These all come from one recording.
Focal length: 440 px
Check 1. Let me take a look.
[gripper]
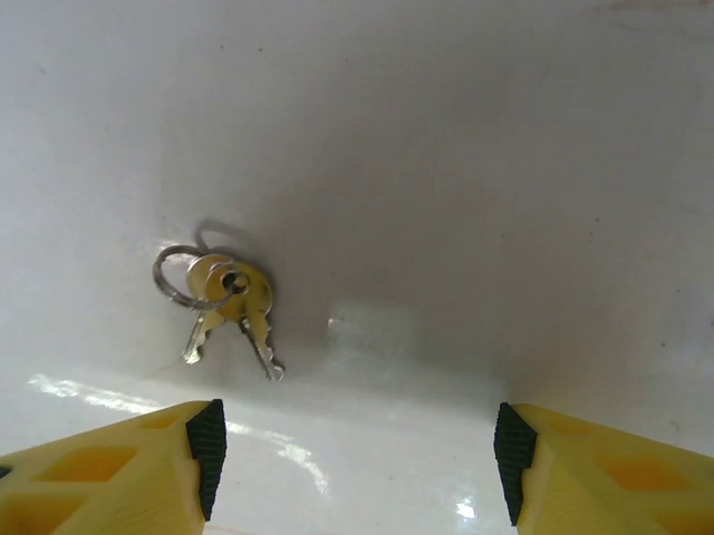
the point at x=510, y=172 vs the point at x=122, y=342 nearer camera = the point at x=510, y=172
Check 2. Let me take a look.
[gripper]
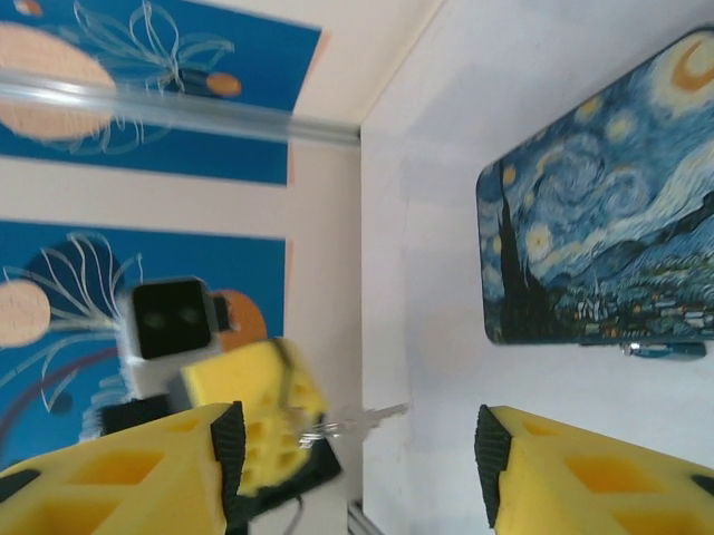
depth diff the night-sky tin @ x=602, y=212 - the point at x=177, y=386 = 44 mm
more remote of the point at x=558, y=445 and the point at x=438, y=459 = the point at x=438, y=459
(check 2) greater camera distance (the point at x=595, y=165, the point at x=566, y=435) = the point at x=595, y=165
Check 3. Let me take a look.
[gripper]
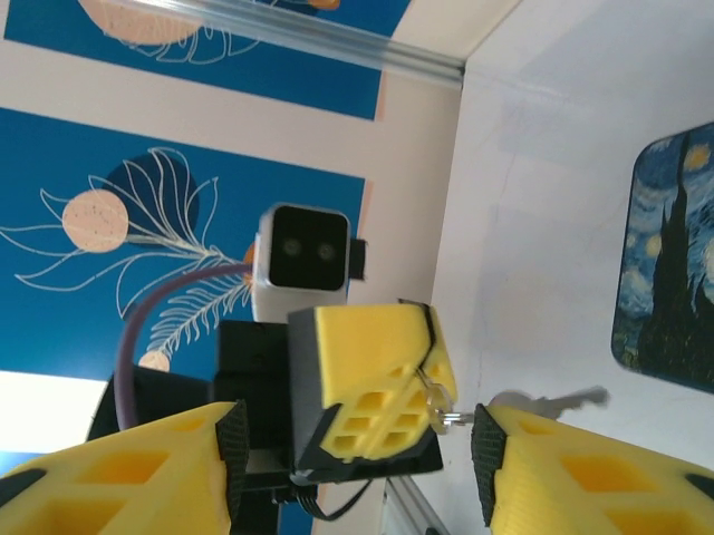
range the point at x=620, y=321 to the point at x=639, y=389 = 103 mm
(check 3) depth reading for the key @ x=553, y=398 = 400 mm
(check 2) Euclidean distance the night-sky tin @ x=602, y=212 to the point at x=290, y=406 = 177 mm
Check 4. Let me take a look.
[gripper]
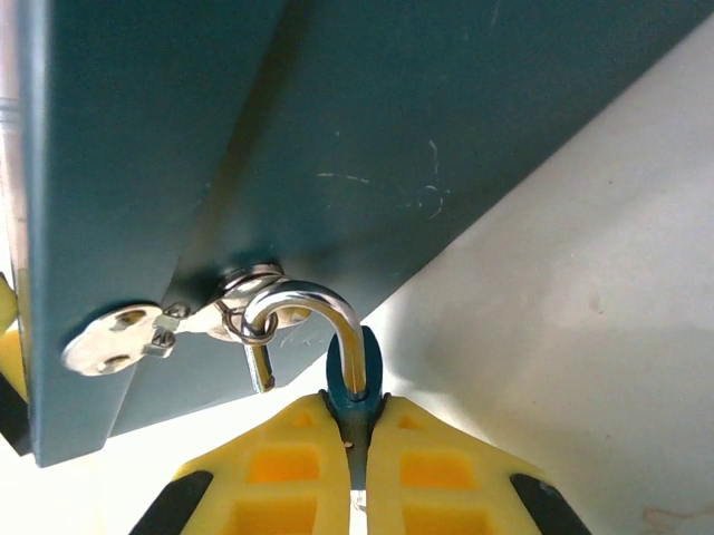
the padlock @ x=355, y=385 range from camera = 82 mm
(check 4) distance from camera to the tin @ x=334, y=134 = 53 mm
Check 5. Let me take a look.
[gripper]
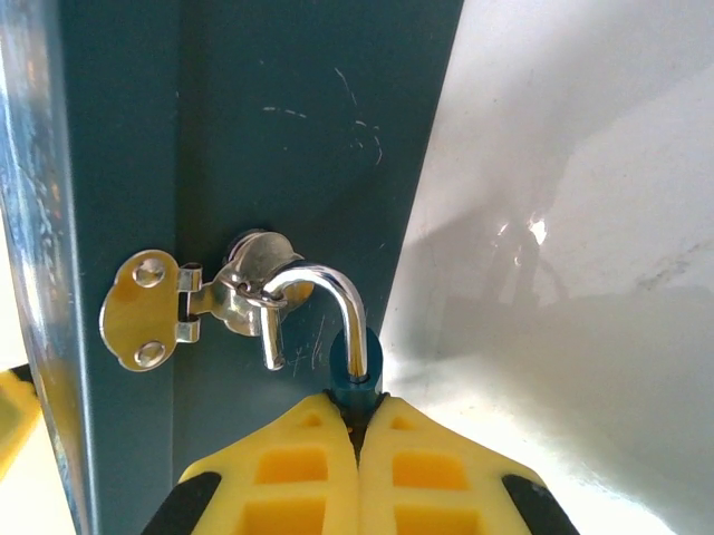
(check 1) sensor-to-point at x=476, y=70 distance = 71 mm
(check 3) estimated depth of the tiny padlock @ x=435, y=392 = 142 mm
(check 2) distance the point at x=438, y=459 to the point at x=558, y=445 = 478 mm
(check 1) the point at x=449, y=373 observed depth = 94 mm
